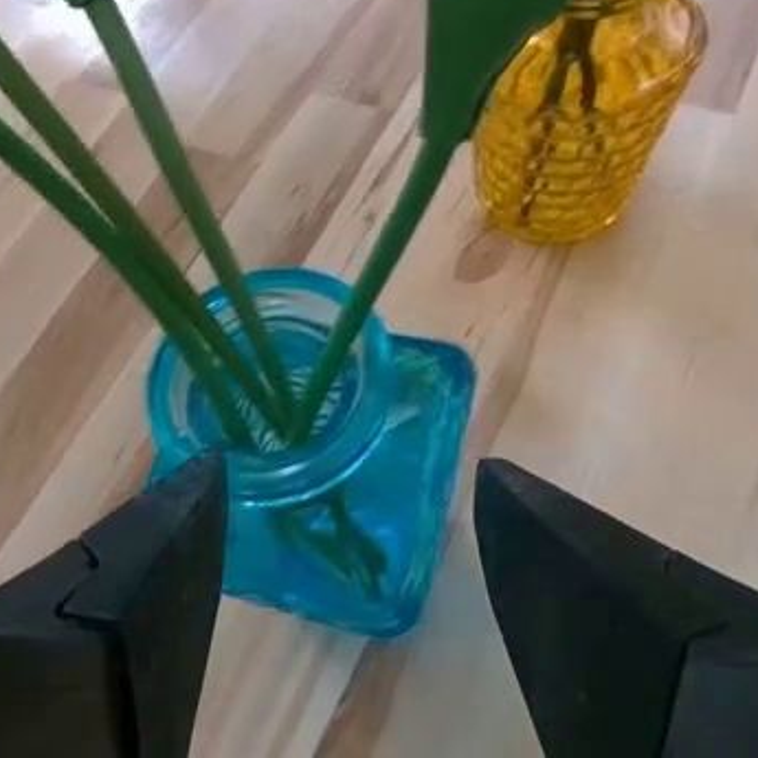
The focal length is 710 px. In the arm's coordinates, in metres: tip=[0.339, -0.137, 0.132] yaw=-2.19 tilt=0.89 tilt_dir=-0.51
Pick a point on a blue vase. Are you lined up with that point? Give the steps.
Blue vase: at (315, 484)
Where the gripper would land if it went straight down: (373, 555)
Error right in the picture ≈ -0.008 m
Error up in the picture ≈ 0.006 m
Picture right, in the arm's axes = (cos(yaw), sin(yaw)) = (cos(-2.19), sin(-2.19)) = (-0.580, -0.814)
Picture up, in the arm's axes = (-sin(yaw), cos(yaw)) = (0.814, -0.580)
Move = error right × picture right + error up × picture up = -0.008 × (-0.580, -0.814) + 0.006 × (0.814, -0.580) = (0.010, 0.003) m
Target = tip + move = (0.339, -0.137) + (0.010, 0.003) = (0.349, -0.134) m
Length of the move = √(0.010² + 0.003²) = 0.010 m
Lined up (within 0.02 m)? 0.010 < 0.02, so yes
